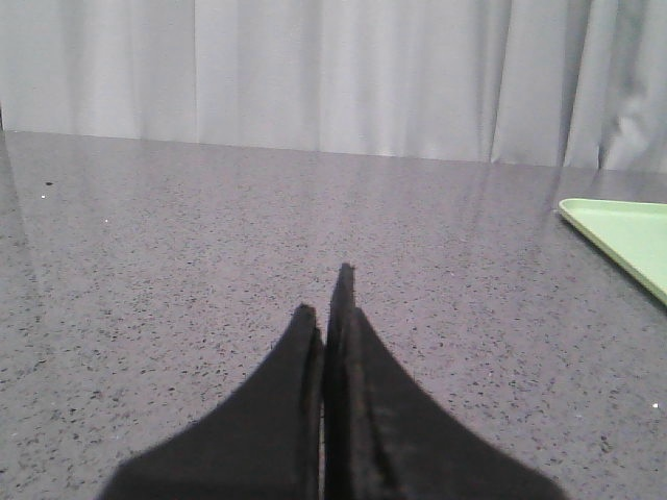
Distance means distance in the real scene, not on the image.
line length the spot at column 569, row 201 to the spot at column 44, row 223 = 50 cm
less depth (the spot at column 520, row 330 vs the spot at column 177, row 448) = the spot at column 177, row 448
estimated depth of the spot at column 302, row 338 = 10 cm
